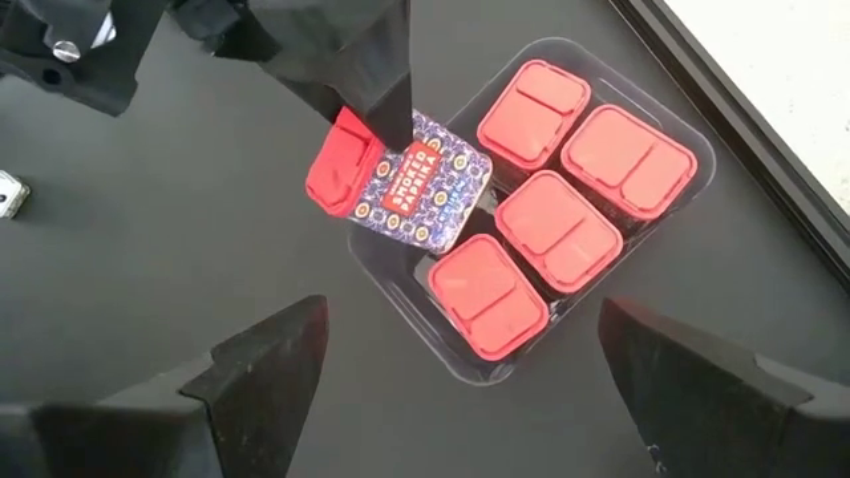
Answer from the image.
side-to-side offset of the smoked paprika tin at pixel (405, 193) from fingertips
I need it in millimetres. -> left: 22 mm
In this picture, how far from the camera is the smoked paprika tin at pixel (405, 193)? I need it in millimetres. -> 216 mm
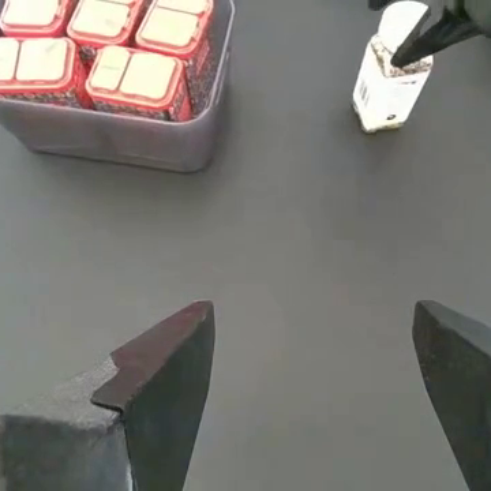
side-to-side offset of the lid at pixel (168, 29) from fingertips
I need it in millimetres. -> left: 91 mm
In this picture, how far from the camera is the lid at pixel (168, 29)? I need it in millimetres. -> 342 mm
